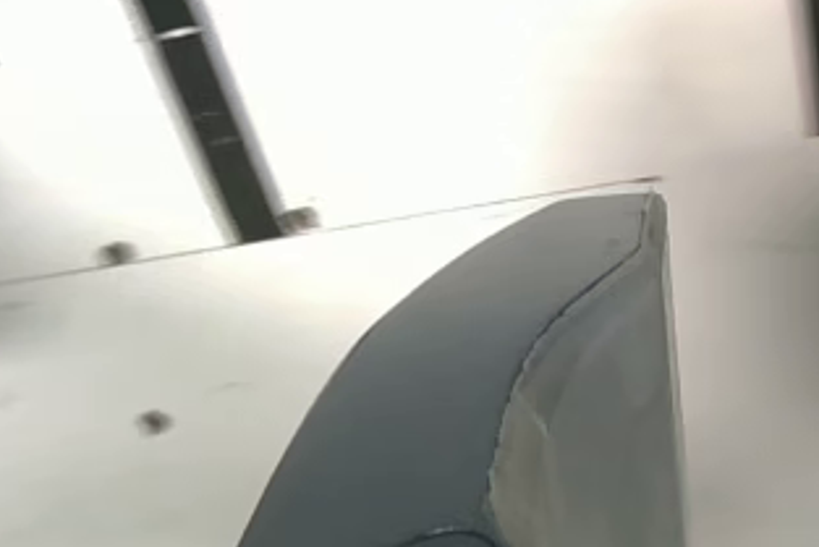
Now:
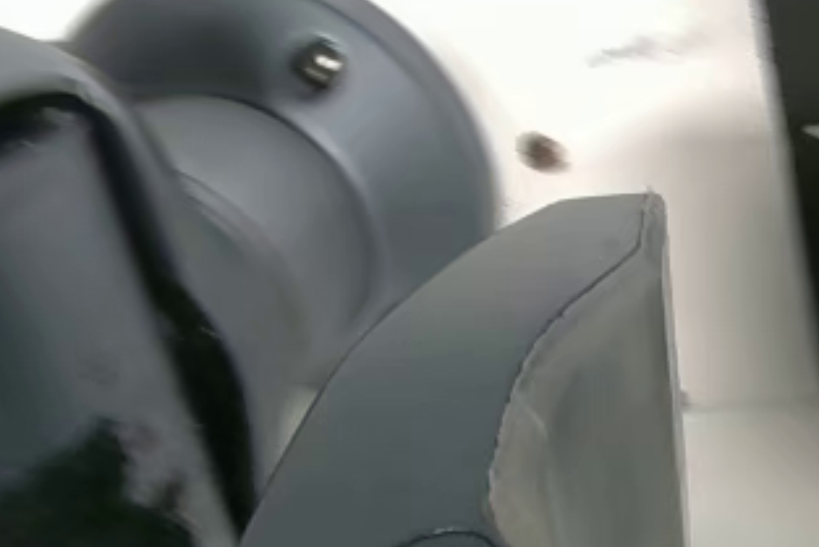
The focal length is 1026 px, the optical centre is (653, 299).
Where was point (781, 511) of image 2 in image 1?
[231, 345]
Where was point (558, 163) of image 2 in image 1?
out of view
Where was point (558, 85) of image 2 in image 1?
out of view
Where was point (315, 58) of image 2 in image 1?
out of view
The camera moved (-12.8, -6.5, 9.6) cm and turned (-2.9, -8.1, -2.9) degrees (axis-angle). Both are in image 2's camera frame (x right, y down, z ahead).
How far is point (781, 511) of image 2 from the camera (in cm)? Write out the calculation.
Same point in image 1: (231, 345)
Lens distortion: small
Without the rotation = (231, 345) rotated by (2.9, 8.1, 2.9) degrees = (392, 275)
Shift in x = 392 - 781 = -389 px
Pixels from centre = 392 - 653 = -261 px
Depth = (focal length × move right - pixels from centre × move ahead) / shift = (1026 × (-12.8) - (-261) × 9.6) / (-389) = (-13132.8 - (-2505.6)) / (-389) = -10627.2 / (-389) = 27.3 cm
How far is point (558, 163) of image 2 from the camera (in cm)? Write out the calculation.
Same point in image 1: out of view, so can't triangulate
Estimated depth ≈ 22.6 cm
